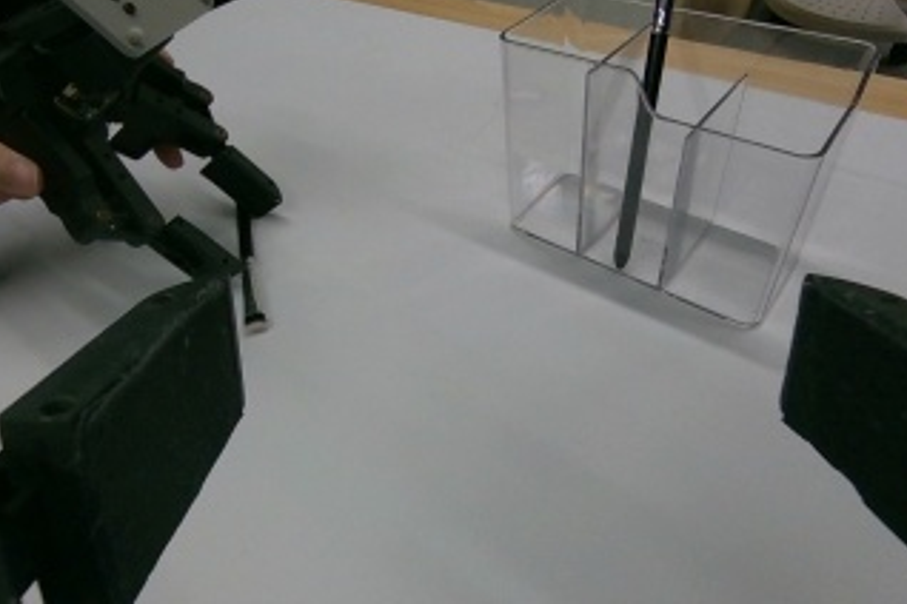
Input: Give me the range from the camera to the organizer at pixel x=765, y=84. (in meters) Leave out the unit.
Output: 0.249
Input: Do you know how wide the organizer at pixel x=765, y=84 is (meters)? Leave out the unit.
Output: 0.127
